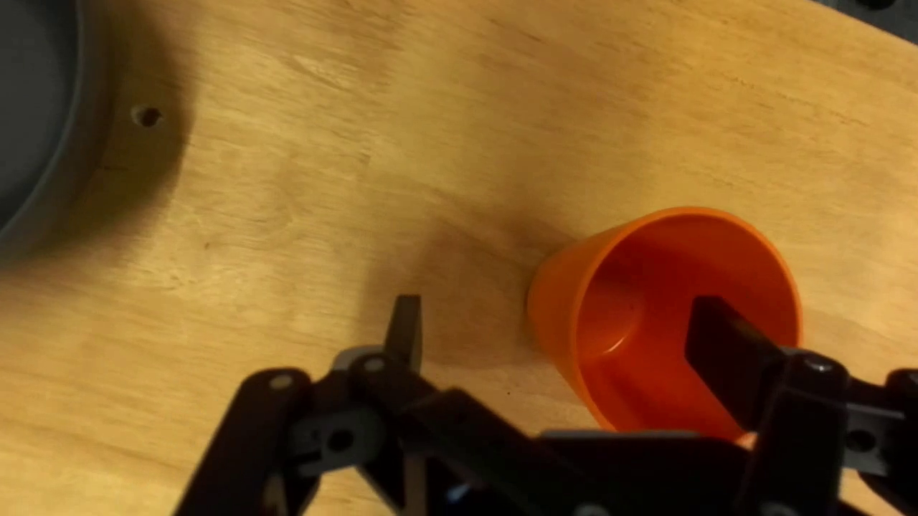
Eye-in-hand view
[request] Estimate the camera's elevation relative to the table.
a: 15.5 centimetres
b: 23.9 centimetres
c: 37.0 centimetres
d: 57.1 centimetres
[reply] b
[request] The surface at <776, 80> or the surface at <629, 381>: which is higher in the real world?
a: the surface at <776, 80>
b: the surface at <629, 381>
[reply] b
